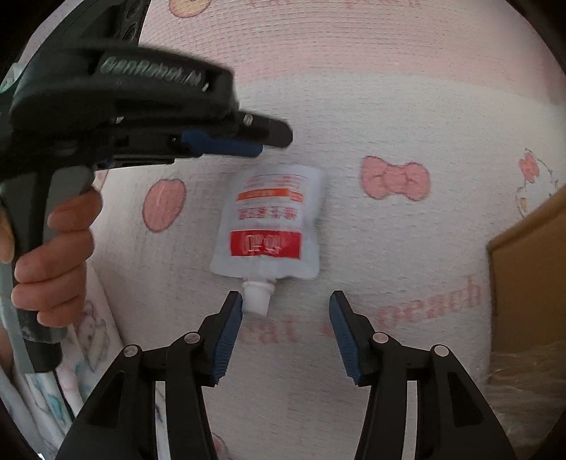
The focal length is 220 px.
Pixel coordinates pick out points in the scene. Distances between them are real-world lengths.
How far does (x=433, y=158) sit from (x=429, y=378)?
0.485 feet

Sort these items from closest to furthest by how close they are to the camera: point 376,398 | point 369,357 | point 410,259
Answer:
point 376,398 < point 369,357 < point 410,259

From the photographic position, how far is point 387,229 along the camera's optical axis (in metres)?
0.129

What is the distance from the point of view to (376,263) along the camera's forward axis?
12.8 centimetres

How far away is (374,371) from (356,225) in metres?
0.093

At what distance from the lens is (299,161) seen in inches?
6.05

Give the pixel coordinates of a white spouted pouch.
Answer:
(272, 223)

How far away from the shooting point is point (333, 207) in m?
0.142

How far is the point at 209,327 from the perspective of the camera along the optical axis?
0.271 feet

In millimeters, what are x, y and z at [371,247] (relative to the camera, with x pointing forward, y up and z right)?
(130, -7, 56)

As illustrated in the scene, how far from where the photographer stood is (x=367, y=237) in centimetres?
13.2

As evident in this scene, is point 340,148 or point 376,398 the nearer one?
point 376,398

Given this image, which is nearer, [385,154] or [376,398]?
[376,398]

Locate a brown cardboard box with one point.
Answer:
(531, 265)

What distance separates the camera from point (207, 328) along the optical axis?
82 mm

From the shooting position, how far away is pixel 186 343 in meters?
0.070

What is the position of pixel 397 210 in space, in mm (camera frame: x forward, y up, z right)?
(130, 18, 77)

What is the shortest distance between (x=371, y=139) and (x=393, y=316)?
0.127 metres

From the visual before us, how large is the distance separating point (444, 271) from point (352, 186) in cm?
8.7
